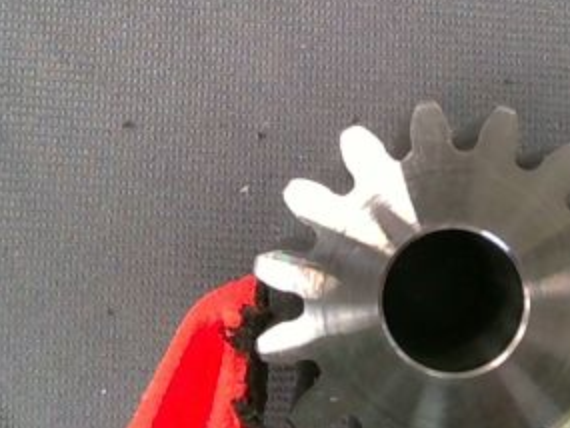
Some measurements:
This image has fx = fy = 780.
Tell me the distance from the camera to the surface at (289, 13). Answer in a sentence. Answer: Along the camera's viewing axis, the surface at (289, 13) is 114 millimetres out.
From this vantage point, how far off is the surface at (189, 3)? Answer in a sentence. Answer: In camera coordinates, the surface at (189, 3) has a depth of 114 millimetres.
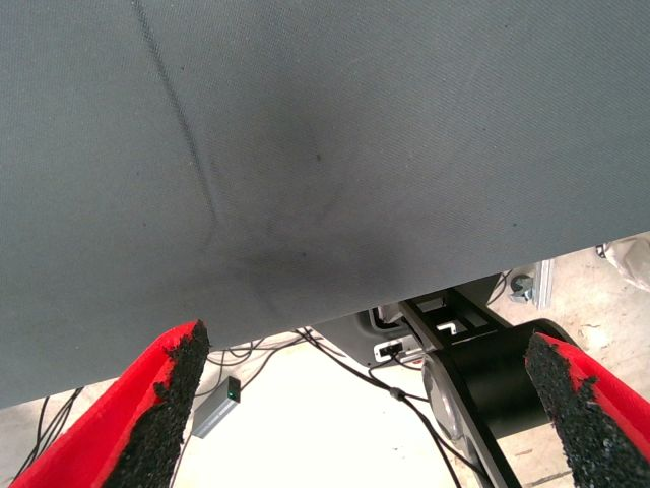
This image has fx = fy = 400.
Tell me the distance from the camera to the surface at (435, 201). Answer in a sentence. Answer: Along the camera's viewing axis, the surface at (435, 201) is 172 millimetres out.
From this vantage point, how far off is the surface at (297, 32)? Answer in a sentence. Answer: In camera coordinates, the surface at (297, 32) has a depth of 133 millimetres.
